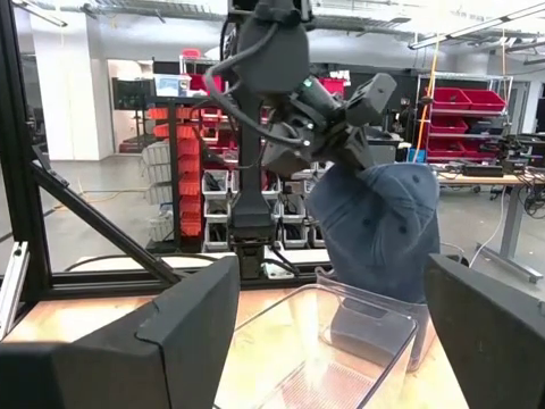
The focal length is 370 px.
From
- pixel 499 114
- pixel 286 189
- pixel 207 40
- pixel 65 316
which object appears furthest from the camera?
pixel 207 40

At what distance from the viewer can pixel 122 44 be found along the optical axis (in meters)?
5.381

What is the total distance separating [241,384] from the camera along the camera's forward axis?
1.488ft

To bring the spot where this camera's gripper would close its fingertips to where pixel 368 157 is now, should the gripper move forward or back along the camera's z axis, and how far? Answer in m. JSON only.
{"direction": "forward", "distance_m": 0.343}

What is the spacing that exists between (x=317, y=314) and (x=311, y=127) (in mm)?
312

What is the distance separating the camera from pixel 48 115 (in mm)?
5451

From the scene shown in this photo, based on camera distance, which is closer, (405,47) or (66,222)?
(66,222)

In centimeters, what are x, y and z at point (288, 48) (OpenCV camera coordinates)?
(1.5, -13.6, 32.0)

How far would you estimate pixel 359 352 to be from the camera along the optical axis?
0.501 meters

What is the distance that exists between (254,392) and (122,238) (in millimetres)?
347

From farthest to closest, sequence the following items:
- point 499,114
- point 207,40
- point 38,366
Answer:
1. point 207,40
2. point 499,114
3. point 38,366

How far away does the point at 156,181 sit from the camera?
271.8cm

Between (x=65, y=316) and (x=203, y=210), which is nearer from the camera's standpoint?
(x=65, y=316)

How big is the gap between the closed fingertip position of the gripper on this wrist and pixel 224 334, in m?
0.036

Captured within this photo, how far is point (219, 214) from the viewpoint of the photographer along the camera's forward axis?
2389 mm

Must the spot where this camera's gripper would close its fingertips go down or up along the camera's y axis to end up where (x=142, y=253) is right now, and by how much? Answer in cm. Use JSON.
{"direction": "down", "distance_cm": 6.7}

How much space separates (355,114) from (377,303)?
244 mm

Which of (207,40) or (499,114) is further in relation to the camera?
(207,40)

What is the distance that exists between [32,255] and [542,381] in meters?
0.717

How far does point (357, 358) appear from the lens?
498 mm

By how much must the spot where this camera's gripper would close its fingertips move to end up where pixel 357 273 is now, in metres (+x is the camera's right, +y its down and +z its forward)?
(0.095, 0.071, 0.369)

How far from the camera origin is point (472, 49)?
5.200 meters

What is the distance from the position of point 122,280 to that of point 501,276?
9.358ft

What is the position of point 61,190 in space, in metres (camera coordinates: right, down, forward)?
(-0.336, -0.023, 0.604)

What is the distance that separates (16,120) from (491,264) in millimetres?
3214

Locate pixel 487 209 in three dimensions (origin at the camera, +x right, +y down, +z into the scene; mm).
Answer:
(2626, 62, 4312)

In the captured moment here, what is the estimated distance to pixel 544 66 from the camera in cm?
510.9
